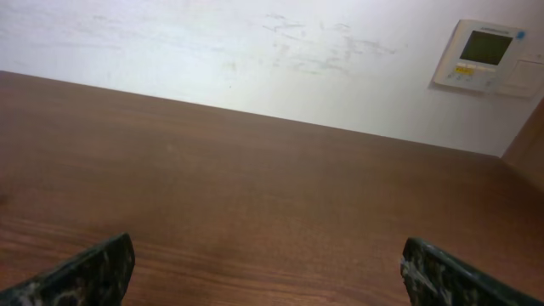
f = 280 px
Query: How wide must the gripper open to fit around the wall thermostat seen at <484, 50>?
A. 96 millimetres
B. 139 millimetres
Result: B
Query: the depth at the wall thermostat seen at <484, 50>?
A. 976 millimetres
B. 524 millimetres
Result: B
